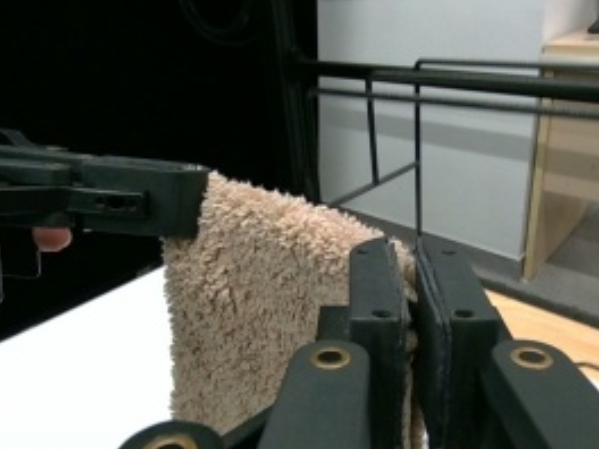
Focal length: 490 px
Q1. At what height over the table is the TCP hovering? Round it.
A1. The drop is 26 centimetres.

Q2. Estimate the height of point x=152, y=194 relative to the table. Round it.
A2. Its height is 25 centimetres.

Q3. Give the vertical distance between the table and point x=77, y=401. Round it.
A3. It's 0 centimetres up.

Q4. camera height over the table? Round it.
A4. The camera is at 32 centimetres.

